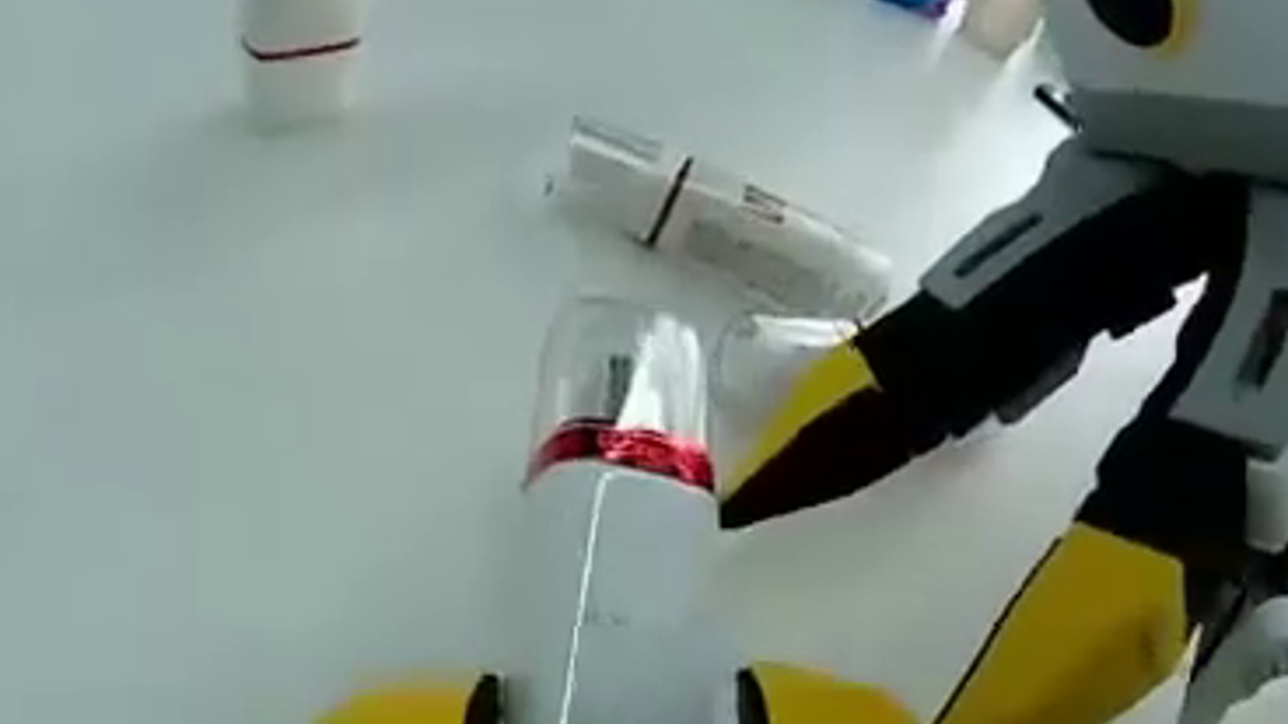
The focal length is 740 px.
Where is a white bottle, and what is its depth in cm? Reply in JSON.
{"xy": [670, 201], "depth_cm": 24.1}
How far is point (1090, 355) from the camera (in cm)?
32.6
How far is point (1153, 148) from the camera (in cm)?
12.9
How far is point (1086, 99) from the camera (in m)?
0.136
